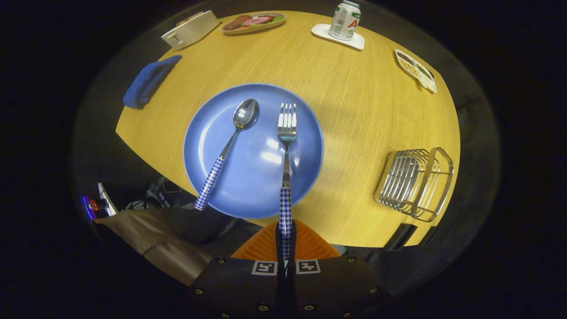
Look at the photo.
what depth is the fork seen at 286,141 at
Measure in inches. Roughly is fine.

7 inches

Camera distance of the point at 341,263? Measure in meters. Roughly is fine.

0.06 meters

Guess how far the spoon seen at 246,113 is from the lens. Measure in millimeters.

188 millimeters

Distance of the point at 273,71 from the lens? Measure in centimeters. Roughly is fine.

20 centimeters

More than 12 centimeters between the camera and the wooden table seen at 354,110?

Yes

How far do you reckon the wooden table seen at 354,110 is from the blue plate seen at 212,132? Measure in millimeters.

225 millimeters

